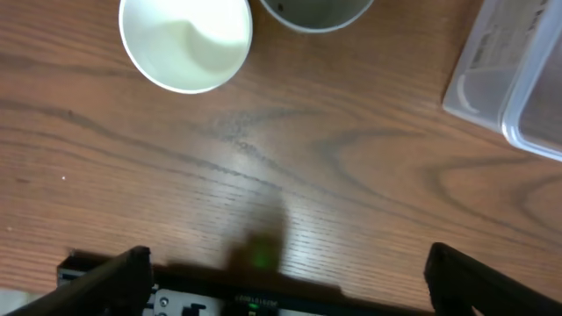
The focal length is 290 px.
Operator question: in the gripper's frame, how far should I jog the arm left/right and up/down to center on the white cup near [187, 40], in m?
left: 0.079 meters, then up: 0.056 meters

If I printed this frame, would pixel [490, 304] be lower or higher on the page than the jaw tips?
lower

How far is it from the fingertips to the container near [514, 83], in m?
0.176 meters

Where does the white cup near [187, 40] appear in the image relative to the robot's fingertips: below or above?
above

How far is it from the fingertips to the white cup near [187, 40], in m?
0.208 meters

